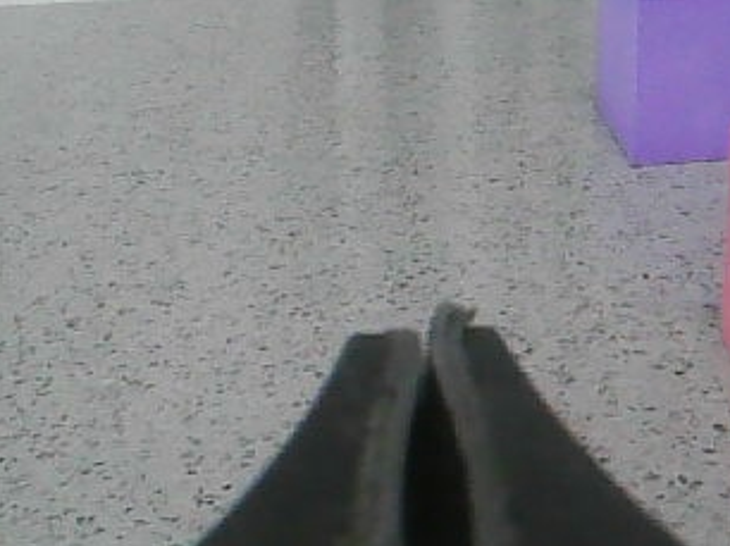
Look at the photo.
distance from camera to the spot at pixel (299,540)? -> Around 7.9 centimeters
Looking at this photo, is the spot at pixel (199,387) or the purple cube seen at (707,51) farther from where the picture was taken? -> The purple cube seen at (707,51)
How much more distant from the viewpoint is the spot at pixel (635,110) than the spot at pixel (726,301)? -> Around 9.6 centimeters
